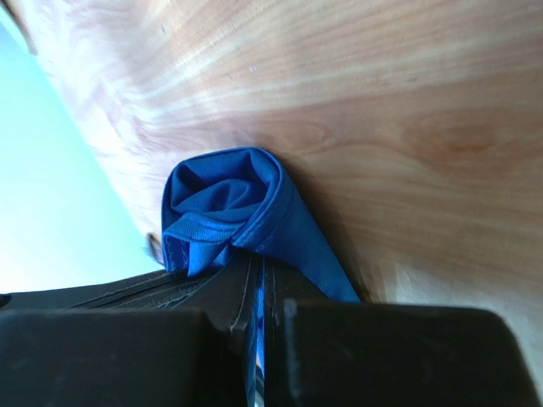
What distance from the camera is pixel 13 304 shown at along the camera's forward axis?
12.6cm

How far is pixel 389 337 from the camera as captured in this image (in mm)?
33

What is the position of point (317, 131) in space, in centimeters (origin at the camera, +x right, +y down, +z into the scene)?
(1.2, -1.9, 9.9)

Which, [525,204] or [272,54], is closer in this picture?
[525,204]

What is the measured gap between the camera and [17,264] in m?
0.627

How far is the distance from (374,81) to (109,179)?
0.619 meters

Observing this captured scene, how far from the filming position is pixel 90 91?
334 mm

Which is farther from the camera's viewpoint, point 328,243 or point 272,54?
point 328,243

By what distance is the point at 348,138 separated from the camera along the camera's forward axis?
0.298 feet

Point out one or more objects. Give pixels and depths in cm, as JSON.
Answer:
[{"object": "napkin", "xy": [222, 204], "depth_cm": 13.2}]

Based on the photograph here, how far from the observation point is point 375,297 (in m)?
0.121

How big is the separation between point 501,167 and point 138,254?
29.27 inches

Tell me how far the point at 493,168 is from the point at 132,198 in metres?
0.484

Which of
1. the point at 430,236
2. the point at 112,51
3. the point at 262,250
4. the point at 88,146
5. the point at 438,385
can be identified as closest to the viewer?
the point at 438,385

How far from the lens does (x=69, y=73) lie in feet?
1.224

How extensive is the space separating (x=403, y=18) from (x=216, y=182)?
3.51 inches

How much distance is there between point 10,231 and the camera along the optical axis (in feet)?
2.012

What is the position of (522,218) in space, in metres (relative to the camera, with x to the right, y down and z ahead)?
(0.045, 0.003, 0.066)
